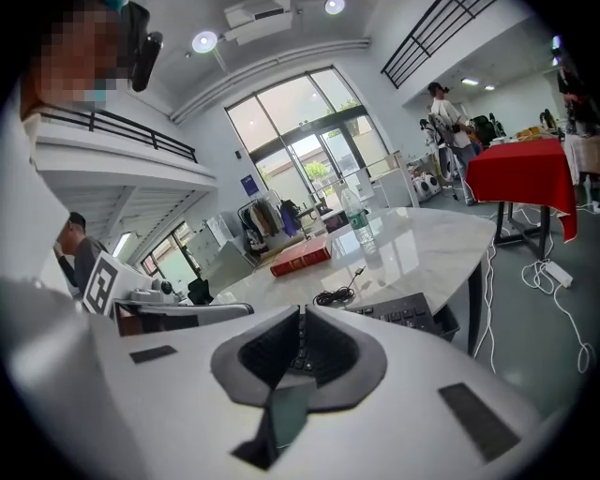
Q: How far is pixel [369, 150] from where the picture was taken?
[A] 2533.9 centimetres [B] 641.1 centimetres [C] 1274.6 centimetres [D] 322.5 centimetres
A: [D] 322.5 centimetres
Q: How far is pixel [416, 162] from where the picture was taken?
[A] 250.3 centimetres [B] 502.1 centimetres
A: [A] 250.3 centimetres
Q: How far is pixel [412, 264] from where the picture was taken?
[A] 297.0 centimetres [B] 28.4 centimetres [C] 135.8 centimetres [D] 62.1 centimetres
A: [B] 28.4 centimetres
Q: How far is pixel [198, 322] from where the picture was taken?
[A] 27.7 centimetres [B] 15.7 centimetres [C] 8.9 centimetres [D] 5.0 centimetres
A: [C] 8.9 centimetres
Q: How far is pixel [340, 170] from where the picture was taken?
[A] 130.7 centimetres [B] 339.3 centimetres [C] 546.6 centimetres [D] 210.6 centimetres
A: [B] 339.3 centimetres
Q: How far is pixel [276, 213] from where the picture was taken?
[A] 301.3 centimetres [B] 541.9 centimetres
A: [A] 301.3 centimetres
